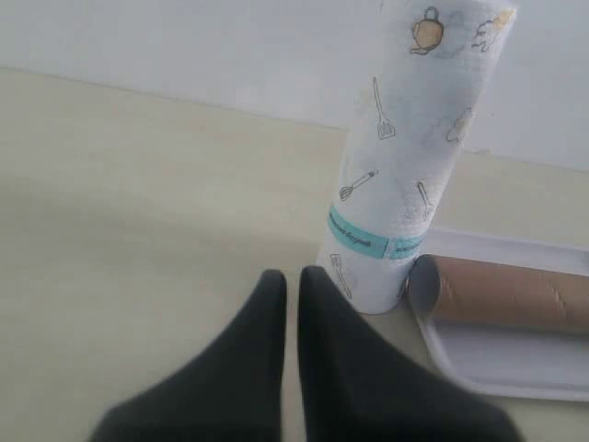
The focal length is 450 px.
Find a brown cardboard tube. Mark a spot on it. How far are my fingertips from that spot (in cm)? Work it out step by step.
Where the fingertips would meet: pixel (299, 321), depth: about 12.0 cm
Brown cardboard tube: pixel (506, 295), depth: about 35.3 cm
Forward = object depth - fingertip depth = 35.3 - 12.0 = 23.3 cm
Right of the fingertips: about 16.3 cm
Down from the fingertips: about 4.1 cm
Straight-line distance = sqrt(forward^2 + right^2 + down^2) = sqrt(23.3^2 + 16.3^2 + 4.1^2) = 28.7 cm
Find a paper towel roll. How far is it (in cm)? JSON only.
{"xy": [414, 157], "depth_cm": 29.8}
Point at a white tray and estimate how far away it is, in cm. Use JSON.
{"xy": [497, 364], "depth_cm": 35.5}
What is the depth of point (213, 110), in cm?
66.5
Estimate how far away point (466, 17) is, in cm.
25.1
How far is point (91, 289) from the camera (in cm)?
34.3
